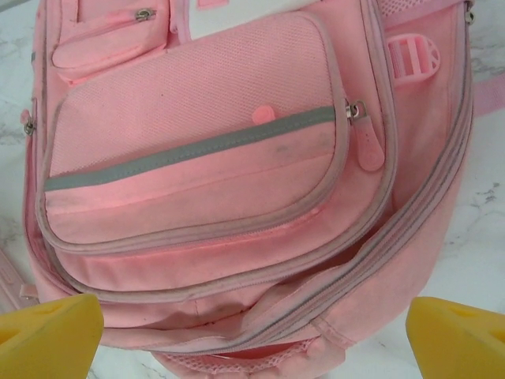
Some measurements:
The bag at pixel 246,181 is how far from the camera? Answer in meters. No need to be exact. around 0.17 m
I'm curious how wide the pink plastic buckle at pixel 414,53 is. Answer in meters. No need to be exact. around 0.03 m
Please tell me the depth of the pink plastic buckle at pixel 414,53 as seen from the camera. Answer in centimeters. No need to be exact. around 19 cm
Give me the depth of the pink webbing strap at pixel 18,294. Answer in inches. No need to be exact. around 13 in
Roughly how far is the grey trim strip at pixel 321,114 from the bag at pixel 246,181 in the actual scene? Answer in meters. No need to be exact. around 0.05 m
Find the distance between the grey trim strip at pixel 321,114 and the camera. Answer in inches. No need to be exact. around 7 in
